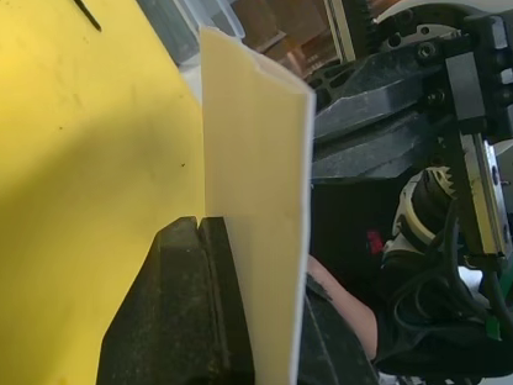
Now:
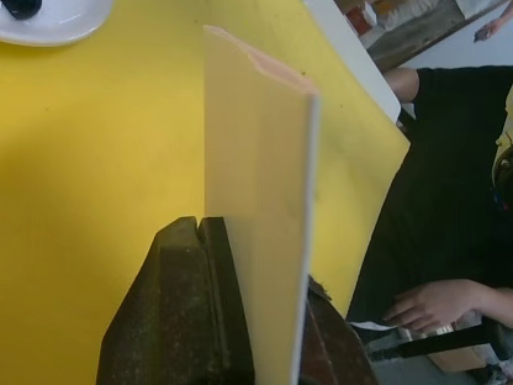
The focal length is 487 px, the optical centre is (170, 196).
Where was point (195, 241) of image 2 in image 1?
on the gripper
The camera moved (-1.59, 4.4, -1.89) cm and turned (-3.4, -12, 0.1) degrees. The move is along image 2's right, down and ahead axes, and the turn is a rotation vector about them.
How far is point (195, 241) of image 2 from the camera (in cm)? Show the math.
In image 1: it moves with the camera, so can't triangulate
Depth ≈ 8.0 cm
